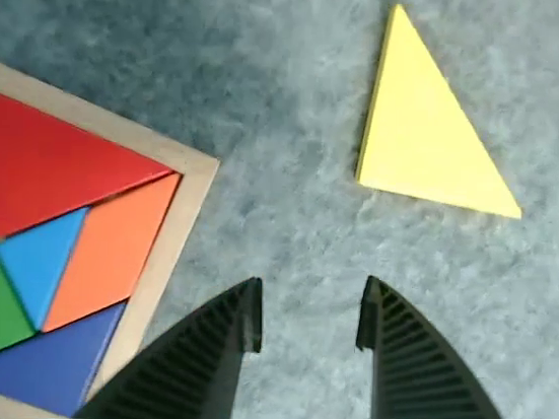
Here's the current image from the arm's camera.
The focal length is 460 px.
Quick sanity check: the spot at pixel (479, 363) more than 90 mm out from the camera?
Yep.
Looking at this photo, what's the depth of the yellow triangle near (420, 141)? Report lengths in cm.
Approx. 18.1 cm.
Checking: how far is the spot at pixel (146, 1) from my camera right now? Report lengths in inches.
Approx. 6.9 in.
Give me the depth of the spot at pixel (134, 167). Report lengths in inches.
Approx. 6.7 in.
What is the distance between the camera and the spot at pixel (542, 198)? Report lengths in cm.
Approx. 19.5 cm.
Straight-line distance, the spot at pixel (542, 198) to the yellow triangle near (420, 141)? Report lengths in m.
Approx. 0.063 m.
